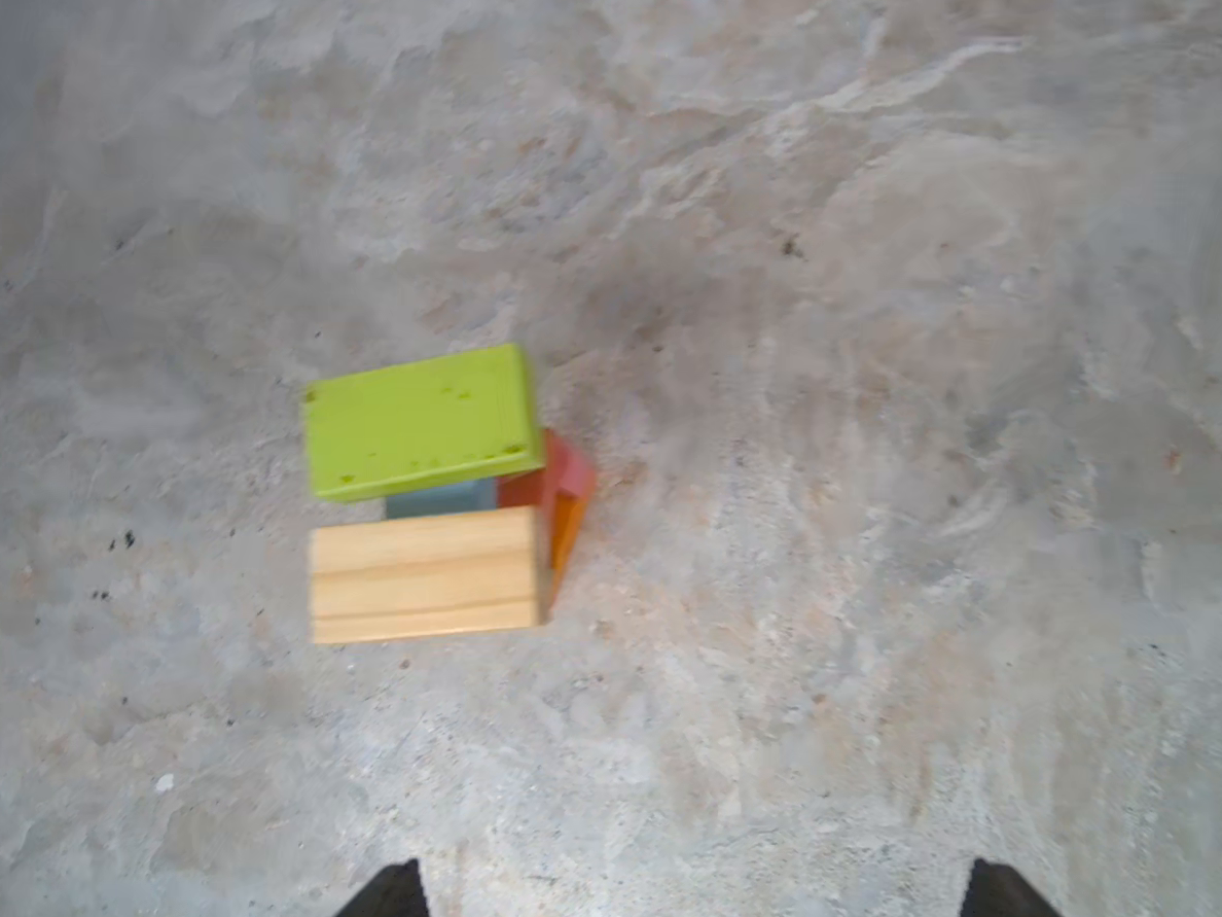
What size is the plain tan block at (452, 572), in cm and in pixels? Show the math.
Real span ≈ 6.3 cm
Endpoints: (311, 586), (546, 564)
Span in the image = √((546 - 311)² + (586 - 564)²) = 236 px
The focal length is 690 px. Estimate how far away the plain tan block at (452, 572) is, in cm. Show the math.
Distance = focal length · real span / span in the image = 690 · 6.3 / 236 = 18.4 cm
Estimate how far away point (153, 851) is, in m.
0.301
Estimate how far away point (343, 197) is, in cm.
32.4
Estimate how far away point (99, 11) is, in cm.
34.4
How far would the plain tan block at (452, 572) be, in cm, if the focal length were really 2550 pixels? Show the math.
Distance = focal length · real span / span in the image = 2550 · 6.3 / 236 = 68.1 cm
